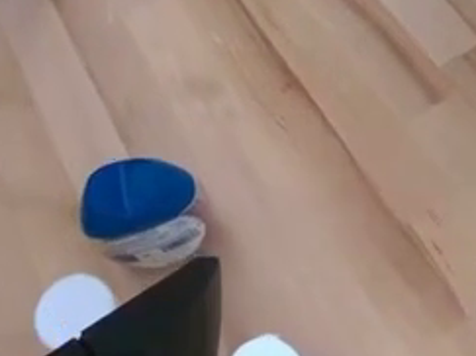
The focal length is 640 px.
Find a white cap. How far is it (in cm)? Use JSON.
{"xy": [75, 304], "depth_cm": 35.7}
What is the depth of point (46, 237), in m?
0.45
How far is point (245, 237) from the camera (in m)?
0.44
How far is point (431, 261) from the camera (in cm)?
41.7
